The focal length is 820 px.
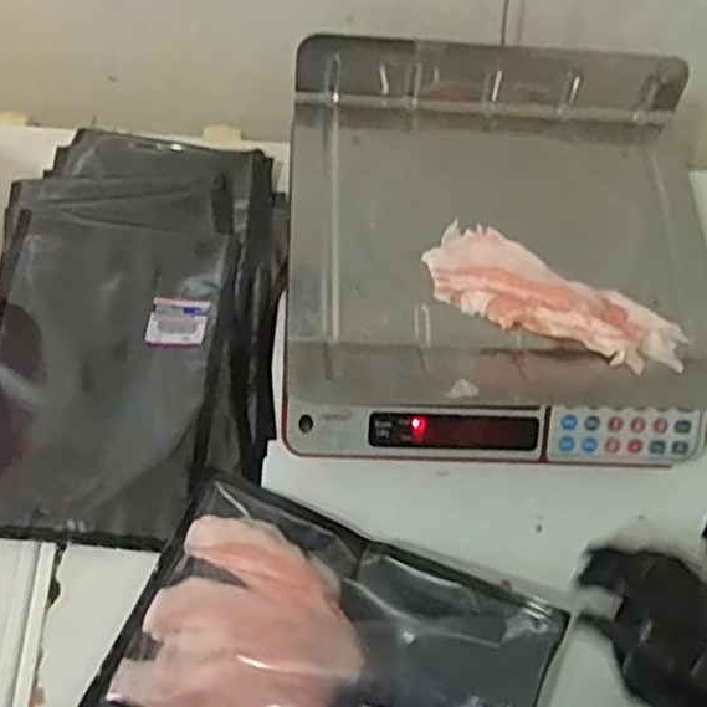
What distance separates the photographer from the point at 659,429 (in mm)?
676

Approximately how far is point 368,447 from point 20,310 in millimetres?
335

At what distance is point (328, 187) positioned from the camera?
68.0 centimetres

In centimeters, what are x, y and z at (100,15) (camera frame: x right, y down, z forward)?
(-25.1, -33.5, 81.0)

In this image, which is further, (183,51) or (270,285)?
(183,51)

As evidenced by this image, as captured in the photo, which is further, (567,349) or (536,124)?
(536,124)

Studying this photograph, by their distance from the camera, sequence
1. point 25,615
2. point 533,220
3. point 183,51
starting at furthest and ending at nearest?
1. point 183,51
2. point 533,220
3. point 25,615

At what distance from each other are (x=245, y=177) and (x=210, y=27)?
0.510 ft

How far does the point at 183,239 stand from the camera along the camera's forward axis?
768mm

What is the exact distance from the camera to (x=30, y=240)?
0.756 m

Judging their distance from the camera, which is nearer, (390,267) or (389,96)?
(390,267)

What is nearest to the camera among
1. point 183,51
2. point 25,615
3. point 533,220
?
point 25,615

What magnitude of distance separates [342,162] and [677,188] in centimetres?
30.1

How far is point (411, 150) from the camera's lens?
2.403 ft

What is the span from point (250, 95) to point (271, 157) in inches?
4.03

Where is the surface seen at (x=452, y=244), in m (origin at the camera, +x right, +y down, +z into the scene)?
(0.081, -0.089, 0.669)

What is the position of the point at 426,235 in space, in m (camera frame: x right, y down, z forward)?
(0.061, -0.098, 0.686)

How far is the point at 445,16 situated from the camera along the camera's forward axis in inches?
30.96

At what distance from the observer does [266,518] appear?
653mm

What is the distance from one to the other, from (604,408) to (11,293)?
1.706 ft

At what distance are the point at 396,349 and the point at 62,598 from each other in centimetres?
31.3

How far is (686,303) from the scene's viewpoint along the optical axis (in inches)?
26.58

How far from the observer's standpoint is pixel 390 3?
2.592 feet
